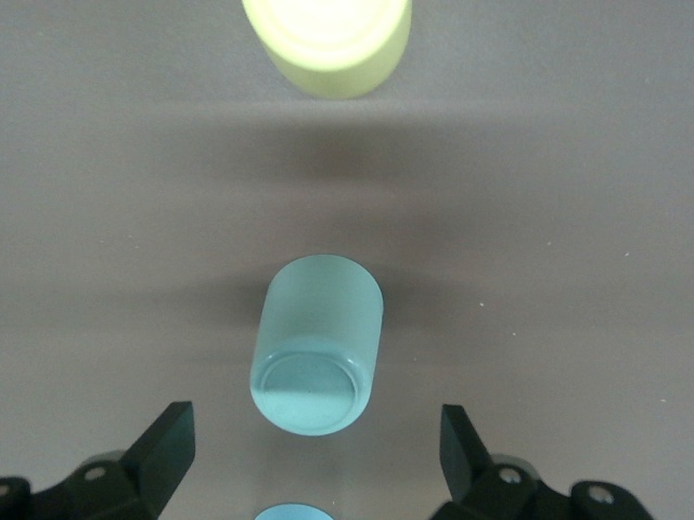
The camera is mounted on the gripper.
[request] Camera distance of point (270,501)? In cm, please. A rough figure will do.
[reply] Estimated at 33 cm.
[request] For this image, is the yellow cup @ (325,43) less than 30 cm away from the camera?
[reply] Yep
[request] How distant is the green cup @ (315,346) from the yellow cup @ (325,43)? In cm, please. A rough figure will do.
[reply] They're about 12 cm apart.
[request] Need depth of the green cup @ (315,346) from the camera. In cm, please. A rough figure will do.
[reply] Estimated at 18 cm.
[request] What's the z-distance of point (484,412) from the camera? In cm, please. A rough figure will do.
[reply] It's about 30 cm away.
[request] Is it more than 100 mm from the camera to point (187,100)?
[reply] Yep
